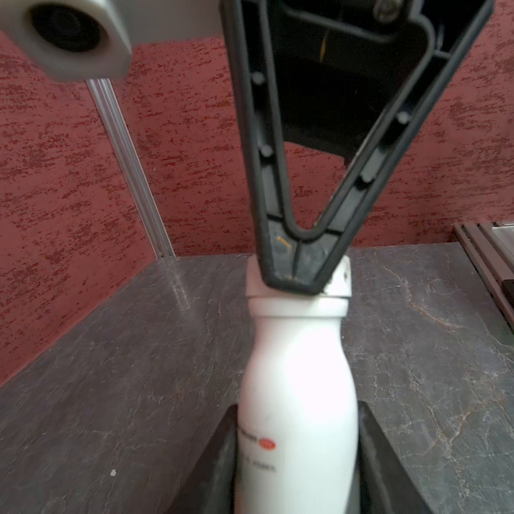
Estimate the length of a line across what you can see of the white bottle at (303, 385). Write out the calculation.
Physical span ≈ 3.2 cm
Endpoints: (241, 383), (354, 387)
Span in the image = √((354 − 241)² + (387 − 383)²) = 113 px
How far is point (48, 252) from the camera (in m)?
0.526
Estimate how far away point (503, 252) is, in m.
0.504
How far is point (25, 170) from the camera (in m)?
0.497
